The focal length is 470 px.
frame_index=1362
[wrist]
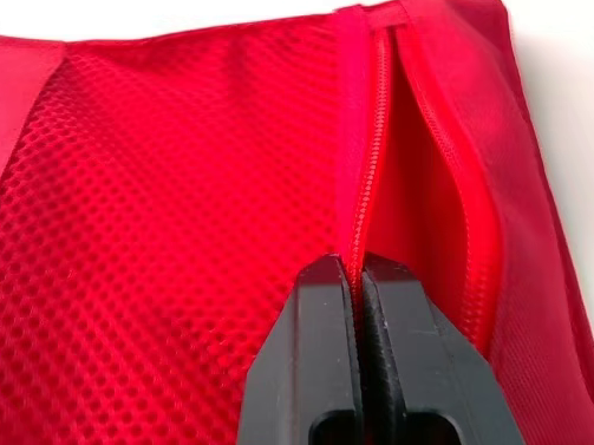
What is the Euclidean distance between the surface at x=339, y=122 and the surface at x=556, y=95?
0.073 m.
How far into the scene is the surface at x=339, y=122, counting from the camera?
0.119 m.
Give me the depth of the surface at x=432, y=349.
0.063 m.
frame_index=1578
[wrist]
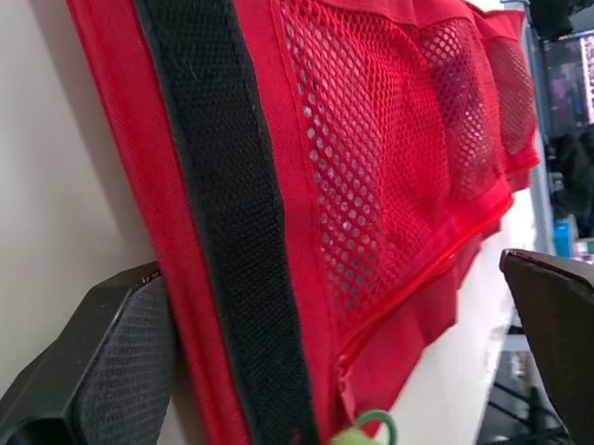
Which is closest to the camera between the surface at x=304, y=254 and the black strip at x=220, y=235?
The black strip at x=220, y=235.
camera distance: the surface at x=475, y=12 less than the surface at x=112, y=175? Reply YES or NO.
NO.
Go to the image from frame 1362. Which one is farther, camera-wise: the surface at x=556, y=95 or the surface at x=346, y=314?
The surface at x=556, y=95.
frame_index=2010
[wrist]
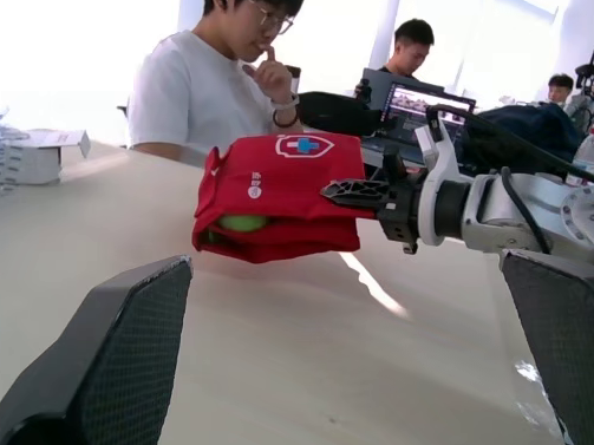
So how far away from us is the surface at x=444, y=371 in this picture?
0.357 m.
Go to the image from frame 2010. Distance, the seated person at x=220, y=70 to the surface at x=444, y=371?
0.836 m.
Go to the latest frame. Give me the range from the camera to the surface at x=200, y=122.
1.001 m.
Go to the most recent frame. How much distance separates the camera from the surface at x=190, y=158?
0.998 m.
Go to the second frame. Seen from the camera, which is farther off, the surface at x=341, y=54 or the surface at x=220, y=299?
The surface at x=341, y=54.
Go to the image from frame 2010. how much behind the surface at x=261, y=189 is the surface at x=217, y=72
0.578 m.
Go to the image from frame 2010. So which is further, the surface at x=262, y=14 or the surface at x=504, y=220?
The surface at x=262, y=14.
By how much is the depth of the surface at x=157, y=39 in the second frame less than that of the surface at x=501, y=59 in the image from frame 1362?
0.051 m.
